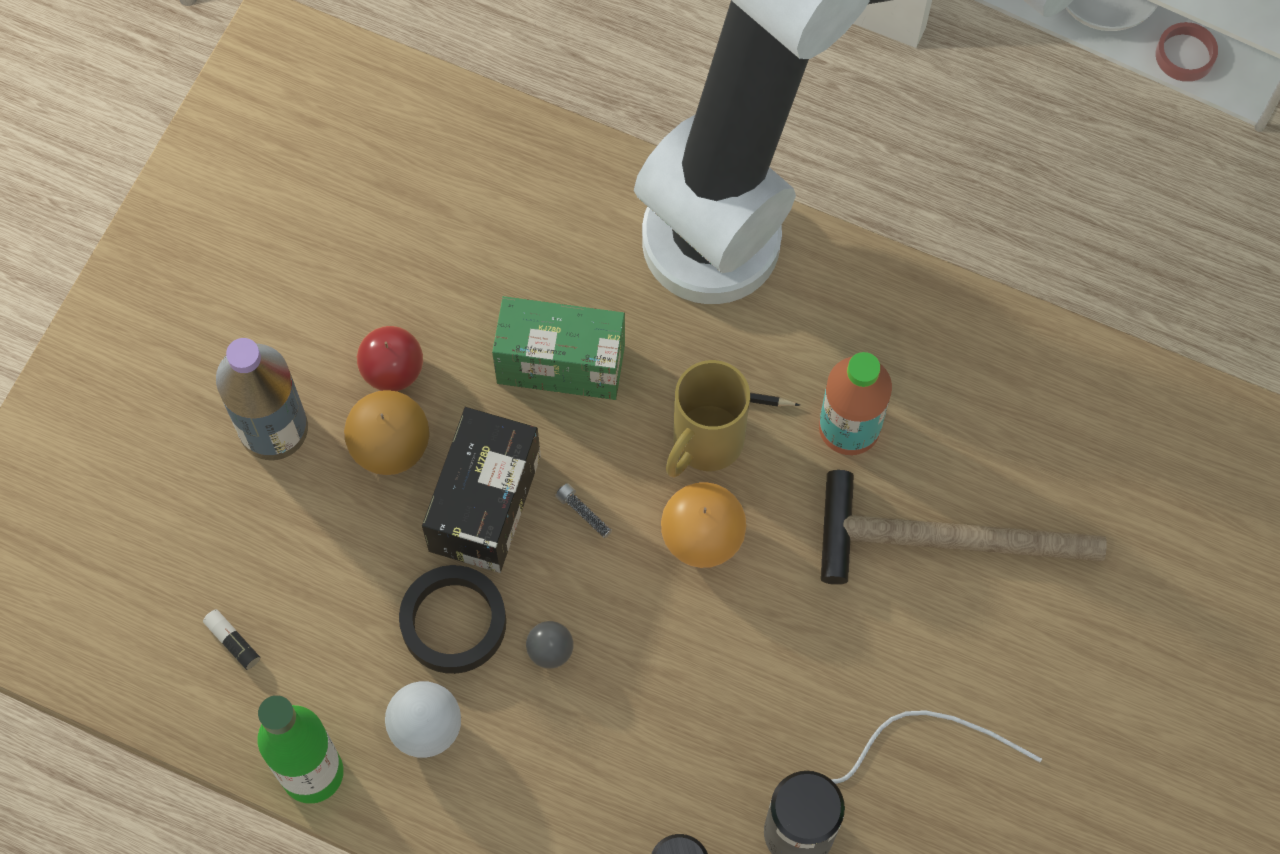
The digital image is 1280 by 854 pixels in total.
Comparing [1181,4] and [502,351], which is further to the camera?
[1181,4]

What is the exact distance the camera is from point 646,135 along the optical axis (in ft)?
11.289

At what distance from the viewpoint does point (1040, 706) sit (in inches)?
84.66

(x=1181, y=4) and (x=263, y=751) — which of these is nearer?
(x=263, y=751)

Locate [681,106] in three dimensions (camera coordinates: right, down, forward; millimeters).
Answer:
(64, -494, 3459)

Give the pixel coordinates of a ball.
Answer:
(423,719)

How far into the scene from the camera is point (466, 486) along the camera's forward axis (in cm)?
214.4

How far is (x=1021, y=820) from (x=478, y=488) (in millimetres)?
600

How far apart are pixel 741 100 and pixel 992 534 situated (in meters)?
0.495

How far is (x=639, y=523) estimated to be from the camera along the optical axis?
221.7cm

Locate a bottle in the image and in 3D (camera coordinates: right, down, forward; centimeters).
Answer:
(855, 404), at (20.5, -2.1, 213.6)

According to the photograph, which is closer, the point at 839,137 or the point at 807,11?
the point at 807,11

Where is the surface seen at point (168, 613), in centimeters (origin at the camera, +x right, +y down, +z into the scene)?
(-45.8, 18.1, 218.2)

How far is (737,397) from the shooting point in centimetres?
220.1

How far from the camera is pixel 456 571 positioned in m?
2.173

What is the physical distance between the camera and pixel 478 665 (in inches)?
84.98

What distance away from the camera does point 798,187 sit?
11.184ft

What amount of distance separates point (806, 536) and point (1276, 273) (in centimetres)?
143.1

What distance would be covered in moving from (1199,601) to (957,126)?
55.49 inches
